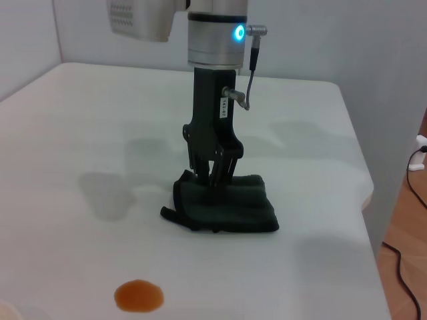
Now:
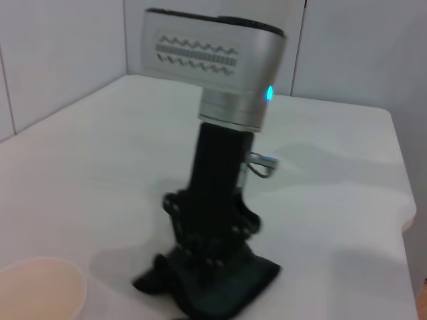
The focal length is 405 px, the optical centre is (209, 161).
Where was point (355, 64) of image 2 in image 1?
[302, 39]
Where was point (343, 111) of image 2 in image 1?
[293, 87]
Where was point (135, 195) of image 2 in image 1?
[80, 200]
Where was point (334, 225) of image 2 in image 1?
[295, 211]
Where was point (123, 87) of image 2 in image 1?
[59, 77]
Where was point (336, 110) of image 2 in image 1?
[286, 87]
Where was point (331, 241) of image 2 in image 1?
[293, 229]
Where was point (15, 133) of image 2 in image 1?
out of view
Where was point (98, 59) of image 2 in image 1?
[27, 48]
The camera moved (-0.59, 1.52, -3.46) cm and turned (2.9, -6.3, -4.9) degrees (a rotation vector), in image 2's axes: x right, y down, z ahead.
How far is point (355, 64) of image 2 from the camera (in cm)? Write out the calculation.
In image 1: (302, 39)
Lens distortion: small
Without the rotation = (302, 39) rotated by (-2.9, 6.3, 4.9) degrees = (358, 68)
Shift in y = 68 − 64 = 4 px, too small to triangulate
Depth ≈ 82.4 cm
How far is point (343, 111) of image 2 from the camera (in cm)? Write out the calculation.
In image 1: (293, 87)
Lens distortion: small
Without the rotation = (293, 87) rotated by (-2.9, 6.3, 4.9) degrees = (345, 116)
Shift in y = 116 − 111 = 5 px, too small to triangulate
Depth ≈ 82.9 cm
